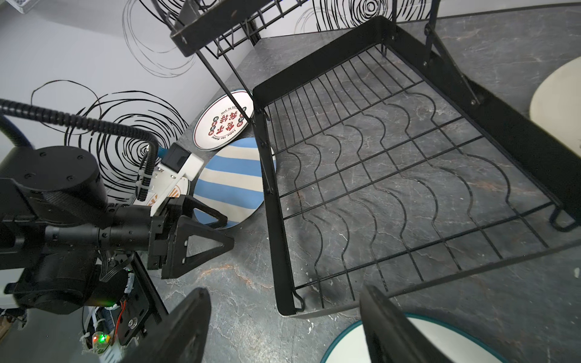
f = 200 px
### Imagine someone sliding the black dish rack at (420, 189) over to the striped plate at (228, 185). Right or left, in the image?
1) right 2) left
2) left

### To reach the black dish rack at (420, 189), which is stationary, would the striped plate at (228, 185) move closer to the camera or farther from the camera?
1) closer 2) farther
1) closer

